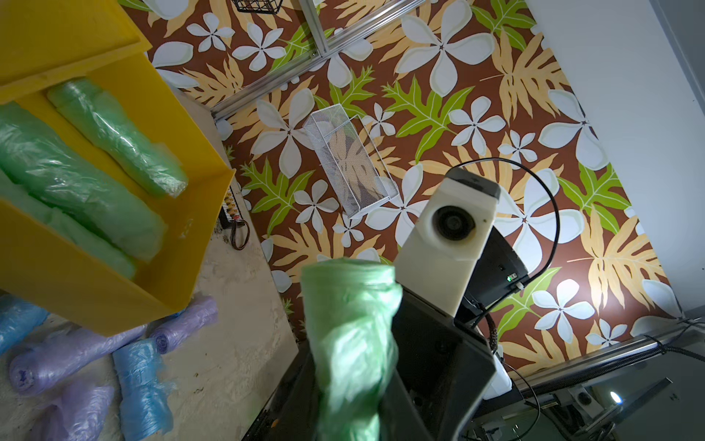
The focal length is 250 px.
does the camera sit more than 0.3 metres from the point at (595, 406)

Yes

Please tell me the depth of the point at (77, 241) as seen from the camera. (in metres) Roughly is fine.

0.15 metres or so.

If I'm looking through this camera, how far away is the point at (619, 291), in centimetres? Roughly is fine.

Approximately 63 centimetres.

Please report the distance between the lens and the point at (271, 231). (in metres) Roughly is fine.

The point at (271, 231) sits about 0.79 metres away.

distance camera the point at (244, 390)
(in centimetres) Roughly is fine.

Roughly 46 centimetres from the viewpoint.

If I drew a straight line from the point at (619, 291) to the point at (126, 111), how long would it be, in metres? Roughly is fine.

It comes to 1.03 metres.

